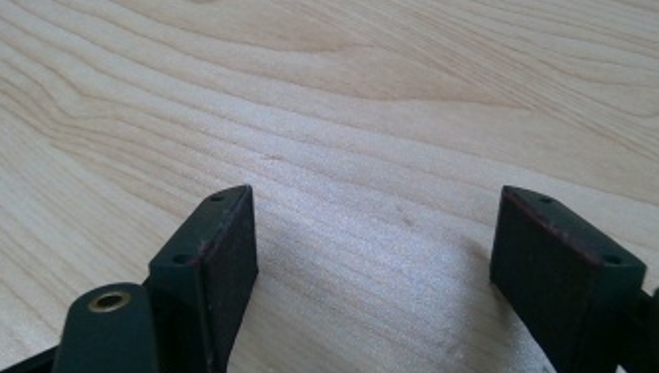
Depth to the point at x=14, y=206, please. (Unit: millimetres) It's roughly 124 millimetres from the lens.
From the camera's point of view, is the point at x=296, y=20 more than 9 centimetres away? Yes.
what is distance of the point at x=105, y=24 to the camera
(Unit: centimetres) 16.1 centimetres or so.
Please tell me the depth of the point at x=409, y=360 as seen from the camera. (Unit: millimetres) About 101 millimetres from the camera.
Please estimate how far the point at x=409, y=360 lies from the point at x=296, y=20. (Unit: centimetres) The distance is about 12.2 centimetres.
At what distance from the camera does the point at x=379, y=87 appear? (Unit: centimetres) Somewhere near 14.3 centimetres.
